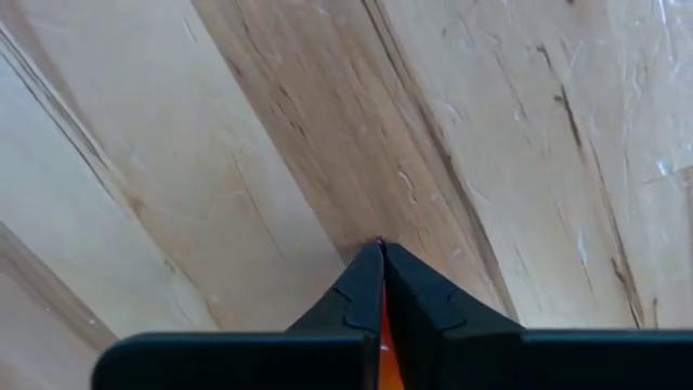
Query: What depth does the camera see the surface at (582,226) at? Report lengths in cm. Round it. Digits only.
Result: 9
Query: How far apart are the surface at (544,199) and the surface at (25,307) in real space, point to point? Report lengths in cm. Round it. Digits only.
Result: 16
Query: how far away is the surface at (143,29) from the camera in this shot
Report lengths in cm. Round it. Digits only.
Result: 8
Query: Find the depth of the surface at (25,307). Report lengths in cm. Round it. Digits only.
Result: 11
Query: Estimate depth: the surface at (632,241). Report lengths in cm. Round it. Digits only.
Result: 9
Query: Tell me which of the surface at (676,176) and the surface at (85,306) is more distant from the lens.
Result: surface at (85,306)
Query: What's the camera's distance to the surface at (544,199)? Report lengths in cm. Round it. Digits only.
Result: 9
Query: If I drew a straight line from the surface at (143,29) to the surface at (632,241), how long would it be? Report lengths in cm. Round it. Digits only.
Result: 13
